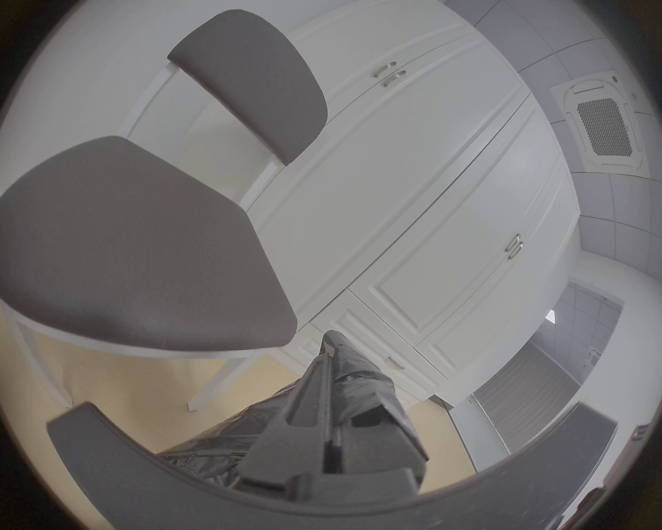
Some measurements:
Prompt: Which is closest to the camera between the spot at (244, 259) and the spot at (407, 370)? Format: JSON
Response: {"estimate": "spot at (244, 259)"}

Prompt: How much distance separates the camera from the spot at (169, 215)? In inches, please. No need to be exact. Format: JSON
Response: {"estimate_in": 7}

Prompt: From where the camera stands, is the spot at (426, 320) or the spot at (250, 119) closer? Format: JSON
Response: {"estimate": "spot at (250, 119)"}

